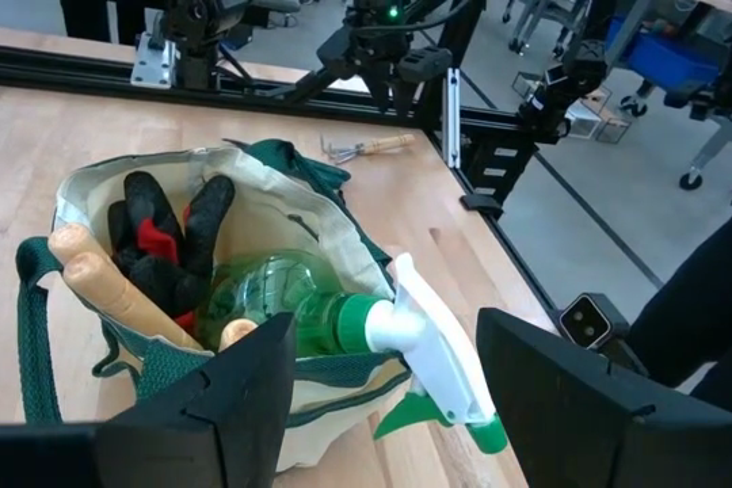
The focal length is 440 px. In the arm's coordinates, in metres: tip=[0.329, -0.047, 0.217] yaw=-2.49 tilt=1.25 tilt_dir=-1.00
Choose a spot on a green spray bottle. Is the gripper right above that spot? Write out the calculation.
Green spray bottle: pixel (311, 305)
Spot straight below the gripper: below the picture
Gap right in the picture ≈ -0.006 m
Gap up in the picture ≈ 0.090 m
Picture right, in the arm's axes = (cos(yaw), sin(yaw)) = (cos(-2.49), sin(-2.49)) = (-0.795, -0.606)
Picture up, in the arm's axes = (-sin(yaw), cos(yaw)) = (0.606, -0.795)
Move = gap right × picture right + gap up × picture up = -0.006 × (-0.795, -0.606) + 0.090 × (0.606, -0.795) = (0.059, -0.068) m
Goal = tip + move = (0.329, -0.047) + (0.059, -0.068) = (0.388, -0.115) m
Distance to move = √(0.059² + (-0.068)²) = 0.090 m
Lined up (within 0.02 m)? 0.090 ≥ 0.02, so no
